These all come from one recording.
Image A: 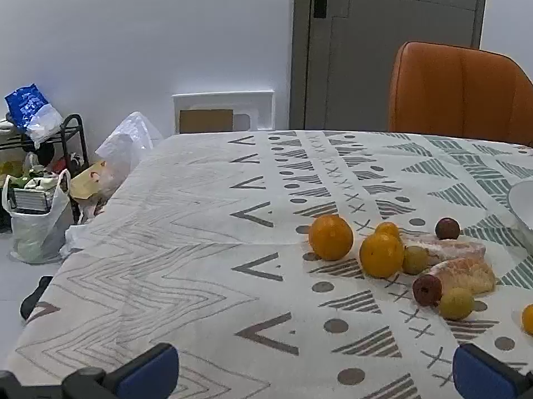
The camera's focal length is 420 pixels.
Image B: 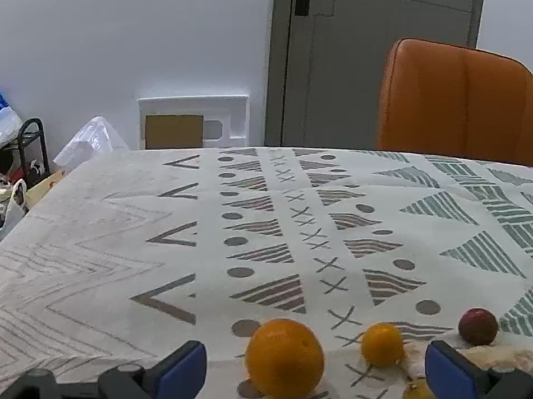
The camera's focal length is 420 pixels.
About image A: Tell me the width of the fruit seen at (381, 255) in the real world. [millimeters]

38

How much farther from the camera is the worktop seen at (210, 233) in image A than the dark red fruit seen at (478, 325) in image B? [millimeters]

154

